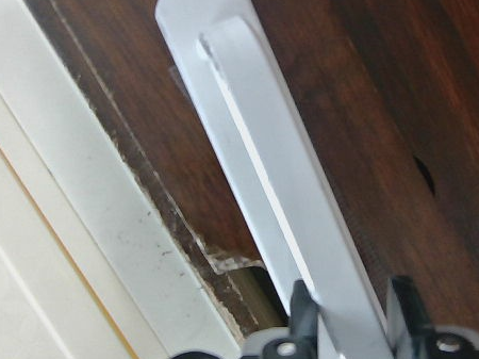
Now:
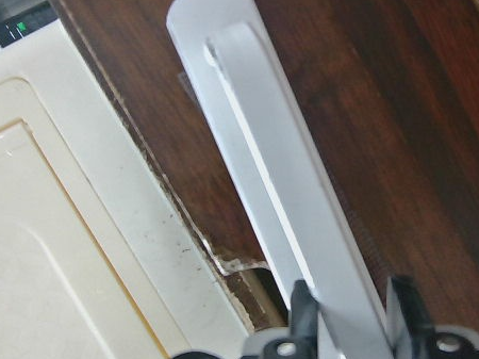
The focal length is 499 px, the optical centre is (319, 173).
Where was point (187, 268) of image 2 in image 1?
[168, 273]
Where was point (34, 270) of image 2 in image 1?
out of view
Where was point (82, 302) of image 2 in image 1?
[46, 312]
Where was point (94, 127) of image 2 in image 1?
[55, 109]
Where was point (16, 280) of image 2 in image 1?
out of view
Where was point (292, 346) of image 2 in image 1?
on the gripper
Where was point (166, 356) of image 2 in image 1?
out of view
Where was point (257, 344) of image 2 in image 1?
on the gripper
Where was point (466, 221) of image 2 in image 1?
out of view
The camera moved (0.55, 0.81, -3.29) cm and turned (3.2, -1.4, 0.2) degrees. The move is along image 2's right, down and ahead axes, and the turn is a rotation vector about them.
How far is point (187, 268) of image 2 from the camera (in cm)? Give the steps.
Same point in image 1: (168, 273)
Lens distortion: small
With the camera's turn undone = (168, 273) rotated by (-3.2, 1.4, -0.2) degrees = (180, 302)
Disparity in y = 302 - 268 = 34 px
Pixels from centre = 302 - 173 = 129 px
Depth = (focal length · move down - pixels from centre · move ahead) / disparity = (499 · 0.81 - 129 · (-3.29)) / 34 = (404.19 - (-424.41)) / 34 = 828.6 / 34 = 24.4 cm
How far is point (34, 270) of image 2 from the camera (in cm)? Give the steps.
Same point in image 1: out of view, so can't triangulate
Estimated depth ≈ 23.7 cm
